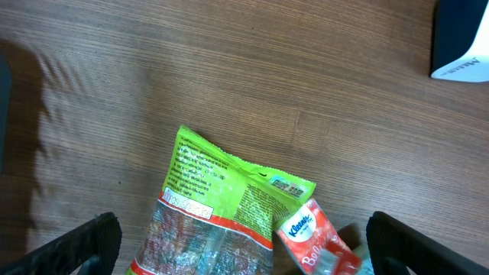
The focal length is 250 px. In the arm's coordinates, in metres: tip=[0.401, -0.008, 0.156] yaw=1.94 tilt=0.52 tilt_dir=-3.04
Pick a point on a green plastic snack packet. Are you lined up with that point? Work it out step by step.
Green plastic snack packet: at (230, 198)
Spot straight below the gripper: (222, 181)
Gap right in the picture ≈ 0.007 m
Gap up in the picture ≈ -0.016 m
Picture right, in the arm's axes = (cos(yaw), sin(yaw)) = (cos(1.94), sin(1.94)) = (-0.361, 0.933)
Picture up, in the arm's axes = (-sin(yaw), cos(yaw)) = (-0.933, -0.361)
Move = gap right × picture right + gap up × picture up = 0.007 × (-0.361, 0.933) + (-0.016) × (-0.933, -0.361) = (0.012, 0.012) m
New position = tip + move = (0.401, -0.008) + (0.012, 0.012) = (0.413, 0.004) m
Length of the move = √(0.012² + 0.012²) = 0.017 m
Lined up (within 0.02 m)? 0.017 < 0.02, so yes
